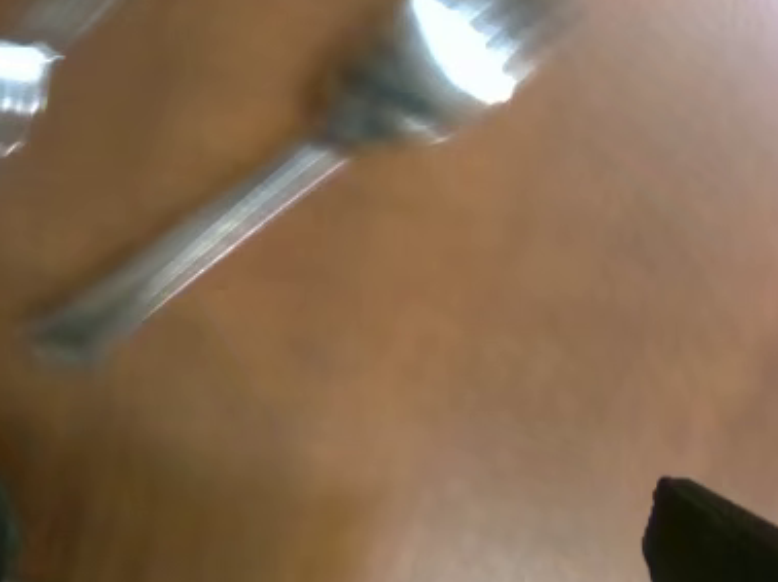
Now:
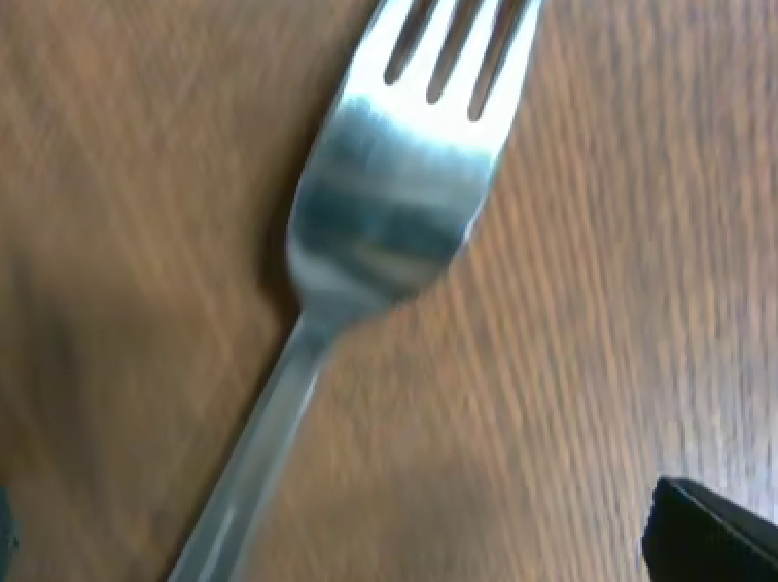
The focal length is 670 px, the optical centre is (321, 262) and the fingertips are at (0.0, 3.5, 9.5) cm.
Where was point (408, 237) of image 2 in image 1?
[425, 106]
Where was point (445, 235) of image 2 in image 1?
[449, 119]
